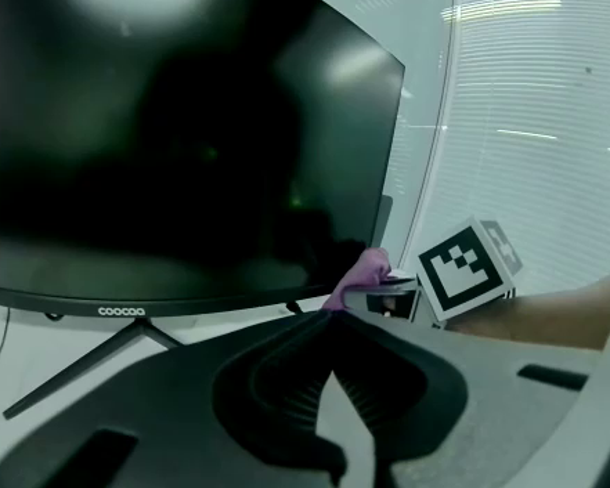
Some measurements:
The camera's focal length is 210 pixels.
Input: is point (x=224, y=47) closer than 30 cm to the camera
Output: yes
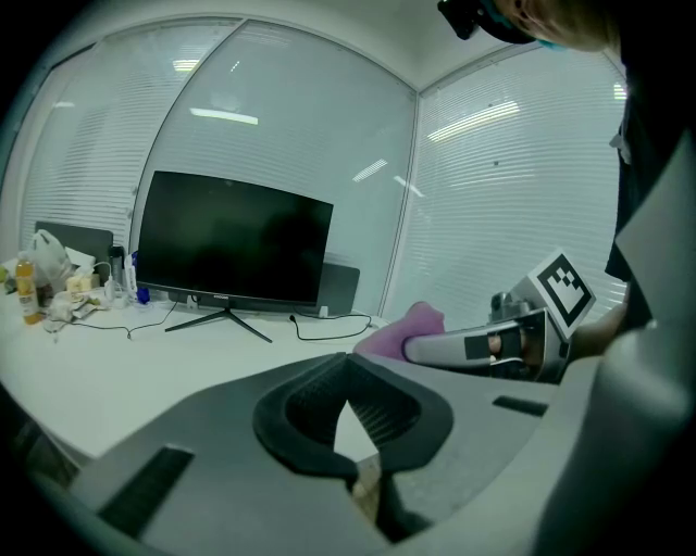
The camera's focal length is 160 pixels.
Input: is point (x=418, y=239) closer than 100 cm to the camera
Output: yes
